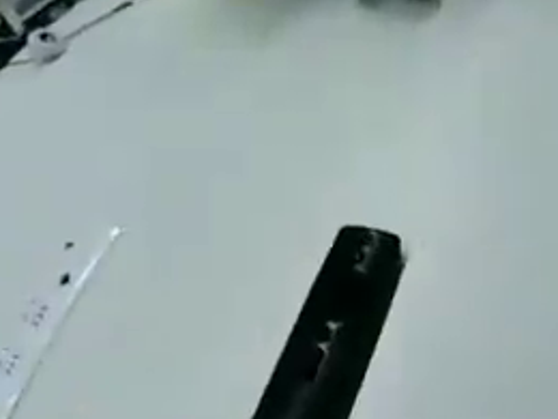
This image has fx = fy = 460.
Prompt: How much larger is the depth of point column 498, row 153 than that of point column 468, row 374?
Response: 3.1 inches

Prompt: Please report how much more distance separates the camera from point column 376, row 7 than from point column 449, row 179.
Response: 6.7 inches

Prompt: the depth at the long black remote control near column 318, row 364?
Response: 8.3 inches

Prompt: whats closer to the camera point column 320, row 76 or point column 250, row 185
Response: point column 250, row 185

Prompt: depth of the white power strip near column 28, row 351
Response: 11.1 inches

Prompt: I want to know how far point column 378, row 155 is from the camera.
Response: 11.9 inches

